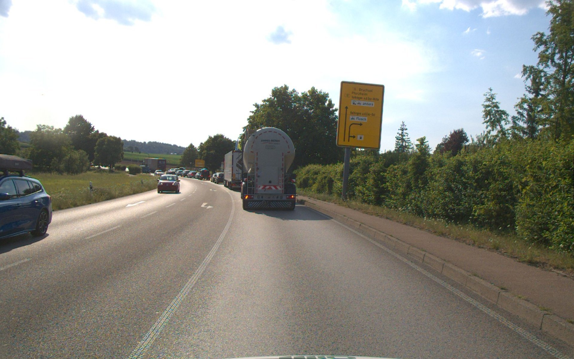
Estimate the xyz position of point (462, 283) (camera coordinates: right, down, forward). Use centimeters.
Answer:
(257, 153, 724)

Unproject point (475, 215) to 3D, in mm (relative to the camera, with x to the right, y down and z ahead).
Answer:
(5087, 1035, 13389)

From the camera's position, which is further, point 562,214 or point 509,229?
point 509,229

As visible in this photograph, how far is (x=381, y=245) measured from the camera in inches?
447

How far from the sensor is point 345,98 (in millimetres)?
27308

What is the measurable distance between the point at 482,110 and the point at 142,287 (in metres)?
15.3

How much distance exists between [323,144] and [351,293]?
51.3 metres

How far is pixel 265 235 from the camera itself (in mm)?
13404

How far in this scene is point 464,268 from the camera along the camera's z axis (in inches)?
296

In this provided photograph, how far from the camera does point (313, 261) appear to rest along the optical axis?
29.8 feet

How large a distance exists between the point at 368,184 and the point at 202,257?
14.0 m

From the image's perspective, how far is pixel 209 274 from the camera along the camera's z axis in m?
7.72

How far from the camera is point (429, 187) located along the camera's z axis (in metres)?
17.3

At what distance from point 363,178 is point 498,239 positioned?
48.3 feet

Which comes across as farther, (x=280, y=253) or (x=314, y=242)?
(x=314, y=242)

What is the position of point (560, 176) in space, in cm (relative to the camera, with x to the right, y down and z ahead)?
(524, 0, 940)

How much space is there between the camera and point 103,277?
739 centimetres

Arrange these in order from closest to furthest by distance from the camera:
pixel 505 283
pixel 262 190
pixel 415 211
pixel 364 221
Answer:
1. pixel 505 283
2. pixel 364 221
3. pixel 415 211
4. pixel 262 190

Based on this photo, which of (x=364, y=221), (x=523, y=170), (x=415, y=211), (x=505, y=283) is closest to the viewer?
(x=505, y=283)

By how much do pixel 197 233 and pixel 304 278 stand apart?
20.8 ft

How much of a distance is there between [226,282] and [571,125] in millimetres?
15271

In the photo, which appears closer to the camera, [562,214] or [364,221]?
[562,214]

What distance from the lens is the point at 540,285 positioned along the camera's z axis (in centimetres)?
643
